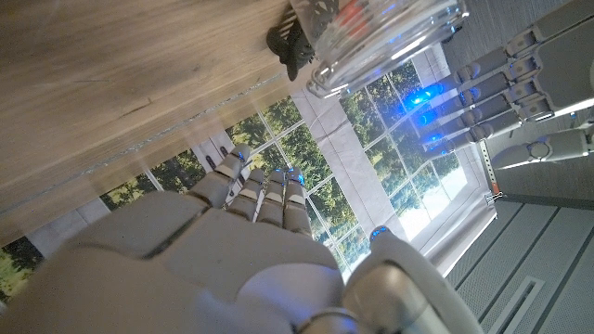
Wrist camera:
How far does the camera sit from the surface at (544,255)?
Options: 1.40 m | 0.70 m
1.40 m

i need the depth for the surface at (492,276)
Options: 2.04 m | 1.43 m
1.43 m

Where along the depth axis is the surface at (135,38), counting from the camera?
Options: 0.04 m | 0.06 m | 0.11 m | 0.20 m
0.11 m

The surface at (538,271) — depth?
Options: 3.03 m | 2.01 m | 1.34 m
1.34 m

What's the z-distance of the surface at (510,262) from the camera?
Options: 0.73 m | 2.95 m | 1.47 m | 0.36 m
1.47 m

